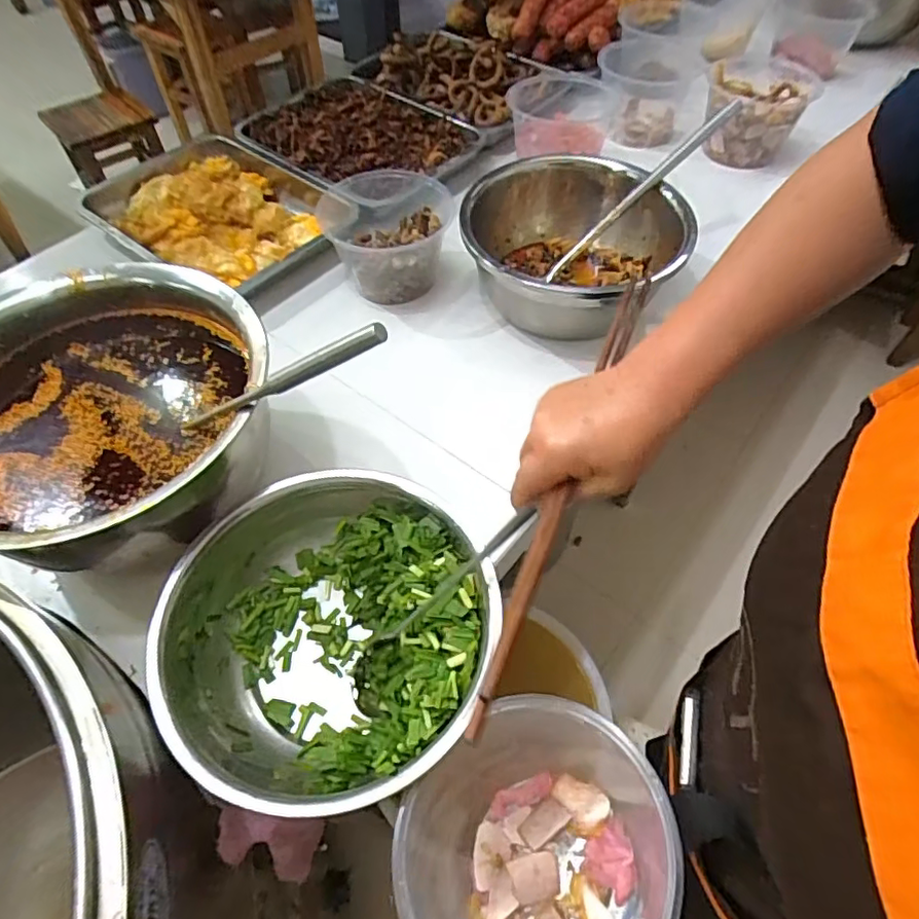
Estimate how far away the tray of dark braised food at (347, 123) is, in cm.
91.4
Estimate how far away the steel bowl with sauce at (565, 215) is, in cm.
74.4
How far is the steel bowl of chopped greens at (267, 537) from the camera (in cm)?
47.5
